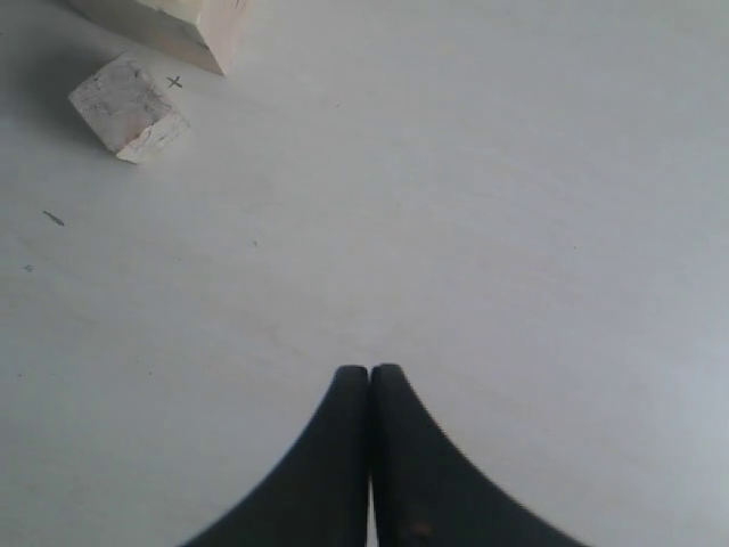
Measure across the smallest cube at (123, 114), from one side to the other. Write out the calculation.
True span ≈ 4.0 cm
Edges: (97, 135), (158, 87)
Span in pixels = sqrt((158 - 97)^2 + (135 - 87)^2) = 78 px
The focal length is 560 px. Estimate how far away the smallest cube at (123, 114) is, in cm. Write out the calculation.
Distance = focal length * true span / span in pixels = 560 * 4.0 / 78 = 28.7 cm
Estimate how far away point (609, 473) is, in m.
0.358
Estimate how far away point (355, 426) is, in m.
0.091
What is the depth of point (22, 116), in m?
0.330
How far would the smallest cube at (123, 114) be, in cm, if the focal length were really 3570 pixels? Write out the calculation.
Distance = focal length * true span / span in pixels = 3570 * 4.0 / 78 = 183.1 cm
